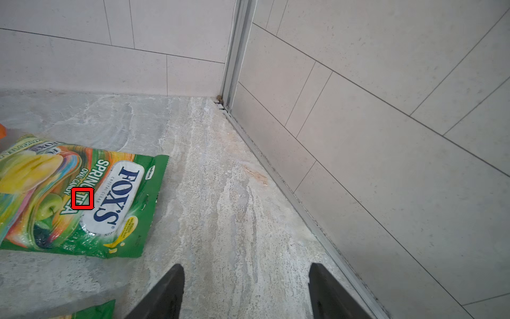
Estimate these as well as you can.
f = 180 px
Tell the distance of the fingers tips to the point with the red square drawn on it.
About 191 millimetres.
